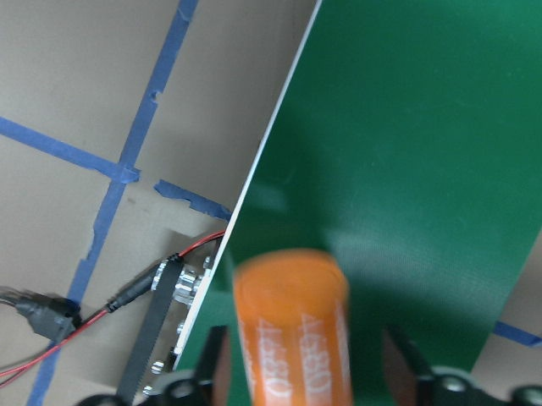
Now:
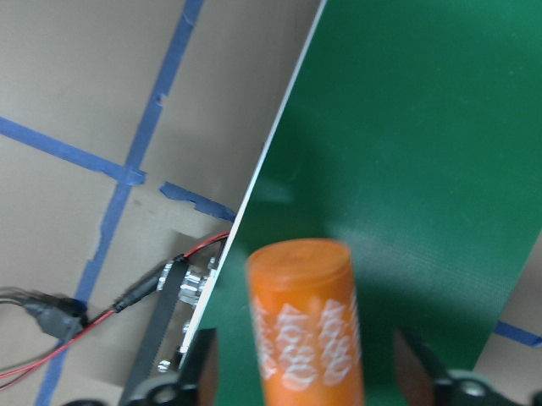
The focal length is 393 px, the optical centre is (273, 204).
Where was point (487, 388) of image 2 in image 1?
on the gripper
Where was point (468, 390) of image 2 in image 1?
on the gripper
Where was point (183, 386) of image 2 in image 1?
on the gripper
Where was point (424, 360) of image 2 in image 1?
on the gripper
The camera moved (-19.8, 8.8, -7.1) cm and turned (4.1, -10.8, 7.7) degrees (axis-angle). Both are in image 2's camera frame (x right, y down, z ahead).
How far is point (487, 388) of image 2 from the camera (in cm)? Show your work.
Same point in image 1: it moves with the camera, so can't triangulate
Depth ~ 10.7 cm
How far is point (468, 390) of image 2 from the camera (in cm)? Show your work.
Same point in image 1: it moves with the camera, so can't triangulate
Depth ~ 10.4 cm
